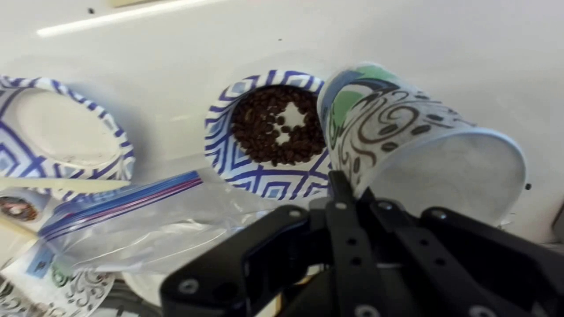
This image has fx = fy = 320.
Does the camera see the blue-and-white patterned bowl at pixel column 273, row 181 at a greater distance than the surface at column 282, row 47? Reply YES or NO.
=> YES.
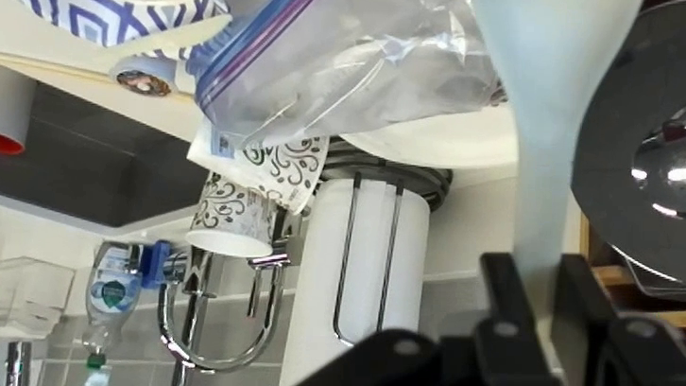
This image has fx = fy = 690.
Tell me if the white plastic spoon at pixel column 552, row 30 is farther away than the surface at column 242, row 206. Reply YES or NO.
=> NO.
